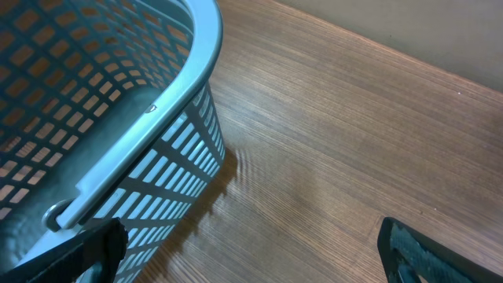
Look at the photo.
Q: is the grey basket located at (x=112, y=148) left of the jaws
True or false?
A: True
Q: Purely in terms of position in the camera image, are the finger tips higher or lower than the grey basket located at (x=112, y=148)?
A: Lower
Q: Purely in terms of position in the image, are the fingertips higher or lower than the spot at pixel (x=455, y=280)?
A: Higher
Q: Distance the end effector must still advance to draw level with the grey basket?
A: 6 cm
